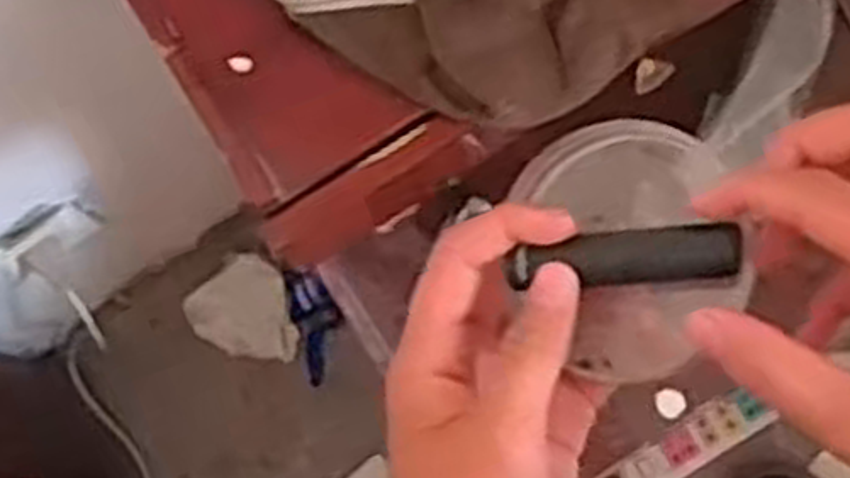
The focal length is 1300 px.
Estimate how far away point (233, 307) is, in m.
1.272
